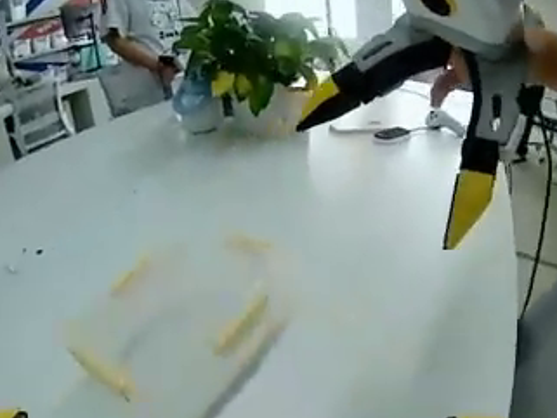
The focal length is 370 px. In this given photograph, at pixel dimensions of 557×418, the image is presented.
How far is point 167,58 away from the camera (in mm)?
1404

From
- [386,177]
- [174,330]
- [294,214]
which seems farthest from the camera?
[386,177]

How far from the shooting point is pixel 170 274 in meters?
0.399

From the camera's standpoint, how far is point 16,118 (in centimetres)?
237.2

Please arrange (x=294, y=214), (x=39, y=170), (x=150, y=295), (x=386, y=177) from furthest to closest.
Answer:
(x=39, y=170)
(x=386, y=177)
(x=294, y=214)
(x=150, y=295)

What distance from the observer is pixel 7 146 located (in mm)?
2317

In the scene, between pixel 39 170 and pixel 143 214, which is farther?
pixel 39 170

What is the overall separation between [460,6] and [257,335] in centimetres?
30.5

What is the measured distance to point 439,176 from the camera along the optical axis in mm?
650

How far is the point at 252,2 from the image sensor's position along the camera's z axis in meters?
5.793

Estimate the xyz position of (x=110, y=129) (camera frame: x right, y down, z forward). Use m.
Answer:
(-0.517, -0.261, 1.044)

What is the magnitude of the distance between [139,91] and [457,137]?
1.307m

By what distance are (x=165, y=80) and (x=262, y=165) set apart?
0.967 m

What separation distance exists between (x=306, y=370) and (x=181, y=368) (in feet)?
0.349

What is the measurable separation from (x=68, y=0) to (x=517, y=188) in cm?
657.3

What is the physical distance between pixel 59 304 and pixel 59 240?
15.8 cm

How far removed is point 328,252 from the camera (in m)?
0.436

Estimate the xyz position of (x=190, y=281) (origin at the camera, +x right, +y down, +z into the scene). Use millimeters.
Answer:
(-97, 79, 389)

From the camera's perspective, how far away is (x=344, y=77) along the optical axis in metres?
0.267

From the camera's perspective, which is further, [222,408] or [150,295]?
[150,295]

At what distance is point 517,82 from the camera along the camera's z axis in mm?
186

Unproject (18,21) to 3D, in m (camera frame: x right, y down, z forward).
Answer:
(-3.879, -3.092, 4.086)

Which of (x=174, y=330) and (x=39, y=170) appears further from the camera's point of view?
(x=39, y=170)
